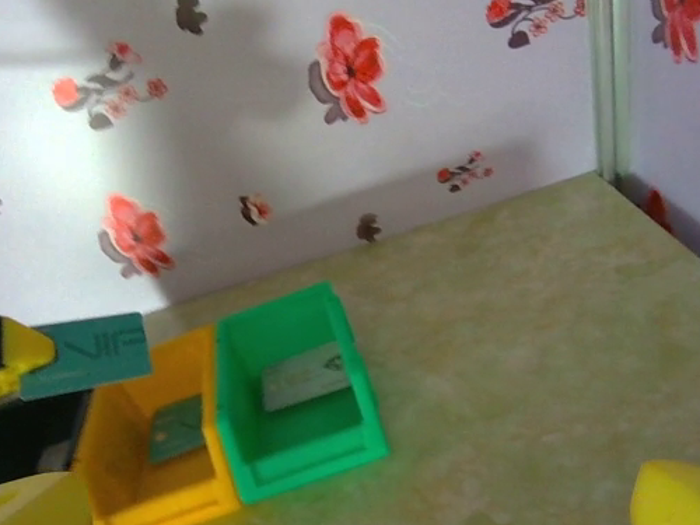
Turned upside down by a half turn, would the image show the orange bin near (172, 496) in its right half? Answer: yes
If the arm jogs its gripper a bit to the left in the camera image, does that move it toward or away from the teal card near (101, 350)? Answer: toward
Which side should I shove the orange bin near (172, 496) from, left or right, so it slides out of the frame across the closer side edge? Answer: right
